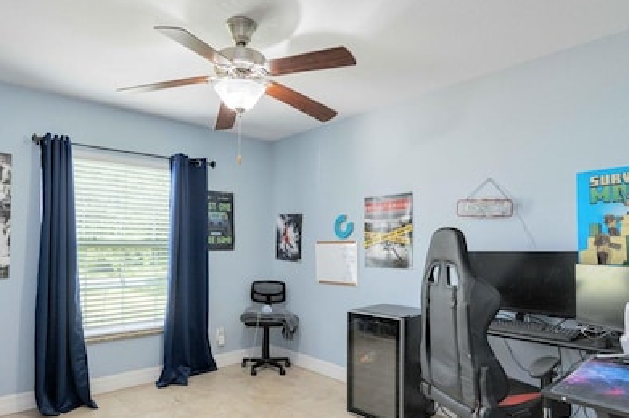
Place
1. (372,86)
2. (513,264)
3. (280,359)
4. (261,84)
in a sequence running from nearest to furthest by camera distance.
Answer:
(261,84)
(513,264)
(372,86)
(280,359)

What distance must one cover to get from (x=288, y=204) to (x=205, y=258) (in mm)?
1150

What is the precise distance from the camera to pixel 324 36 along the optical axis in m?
2.50

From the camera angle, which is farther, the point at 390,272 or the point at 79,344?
the point at 390,272

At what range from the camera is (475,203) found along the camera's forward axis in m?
3.12

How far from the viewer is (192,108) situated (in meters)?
3.63

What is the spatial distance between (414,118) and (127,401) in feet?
11.0

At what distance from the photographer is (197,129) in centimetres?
416

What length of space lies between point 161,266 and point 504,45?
328cm

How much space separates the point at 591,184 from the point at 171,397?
3413mm

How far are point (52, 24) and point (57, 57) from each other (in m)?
0.42

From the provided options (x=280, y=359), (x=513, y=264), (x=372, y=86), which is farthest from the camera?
(x=280, y=359)

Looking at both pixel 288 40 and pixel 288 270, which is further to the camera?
pixel 288 270

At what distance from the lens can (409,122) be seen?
3.62 meters

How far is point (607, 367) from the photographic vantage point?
187cm

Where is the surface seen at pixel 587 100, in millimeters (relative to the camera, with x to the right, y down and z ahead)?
(1626, -637, 2755)

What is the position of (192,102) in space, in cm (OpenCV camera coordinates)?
(-107, -90, 347)

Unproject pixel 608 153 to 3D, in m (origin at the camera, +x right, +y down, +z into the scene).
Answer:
(1.70, -0.31, 2.66)

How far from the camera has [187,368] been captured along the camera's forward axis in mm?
3678

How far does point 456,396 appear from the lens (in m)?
1.99

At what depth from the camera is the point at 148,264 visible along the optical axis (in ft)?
12.3

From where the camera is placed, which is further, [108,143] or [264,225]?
[264,225]

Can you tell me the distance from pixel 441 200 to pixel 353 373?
5.05 feet
